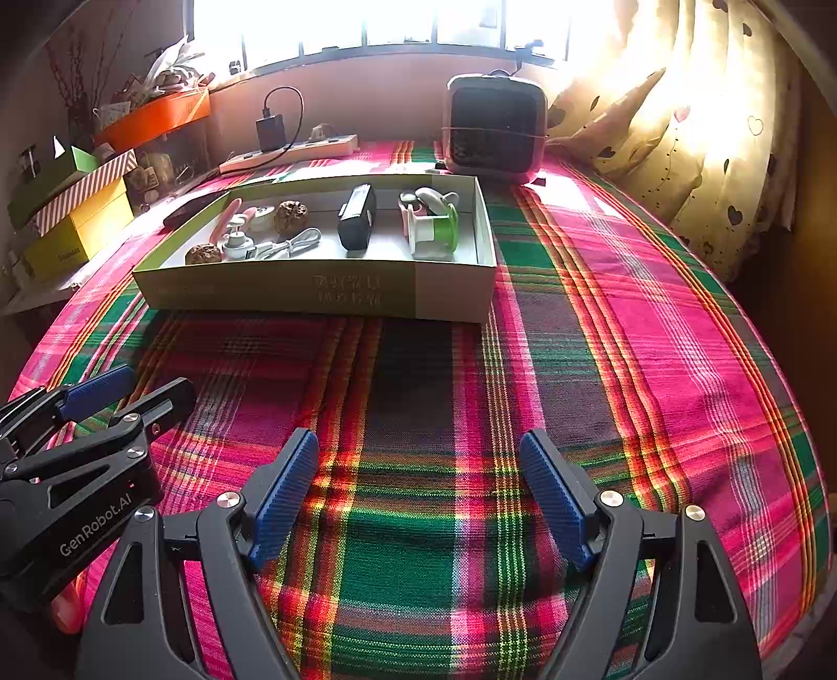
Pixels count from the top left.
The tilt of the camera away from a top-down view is 44 degrees.
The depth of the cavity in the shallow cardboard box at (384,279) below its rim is 3 centimeters.
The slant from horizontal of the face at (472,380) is 0 degrees.
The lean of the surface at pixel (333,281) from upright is 1 degree.
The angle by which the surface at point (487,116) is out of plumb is 8 degrees.
